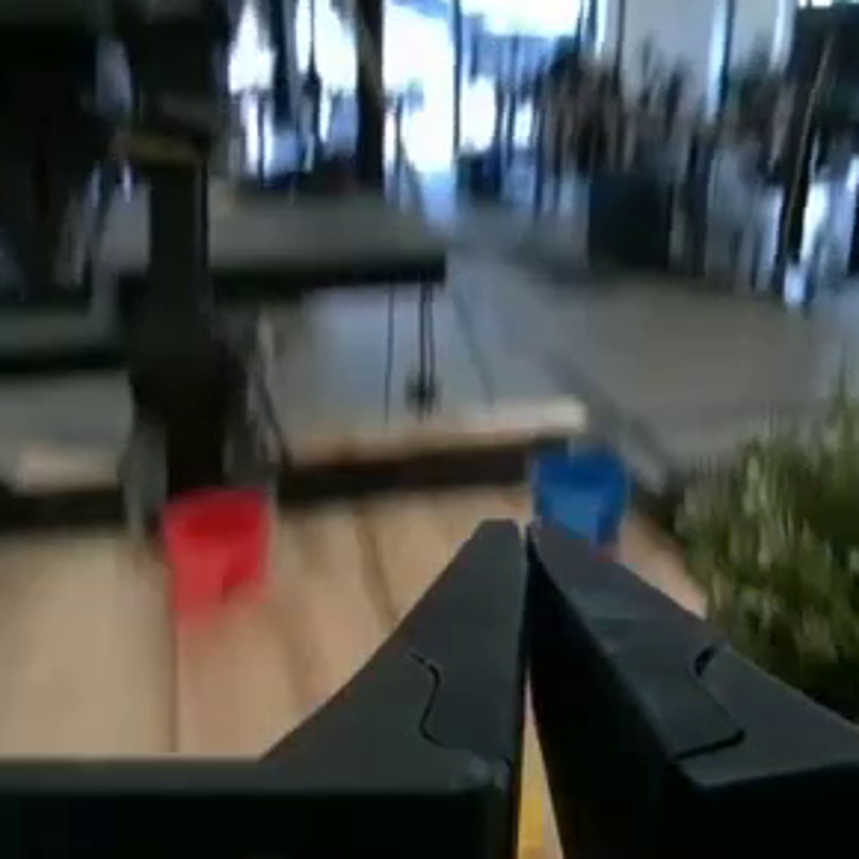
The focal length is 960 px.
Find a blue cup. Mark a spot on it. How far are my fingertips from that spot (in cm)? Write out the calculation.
Where the fingertips would meet: pixel (533, 554), depth ≈ 10.9 cm
Blue cup: pixel (582, 484), depth ≈ 79.7 cm
Forward = object depth - fingertip depth = 79.7 - 10.9 = 68.8 cm
Right of the fingertips ≈ 10.7 cm
Down from the fingertips ≈ 5.9 cm
Distance = √(forward² + right² + down²) = √(68.8² + 10.7² + 5.9²) = 69.9 cm
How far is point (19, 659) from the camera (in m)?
0.621
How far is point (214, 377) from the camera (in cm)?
76.2
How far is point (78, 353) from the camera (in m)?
1.090
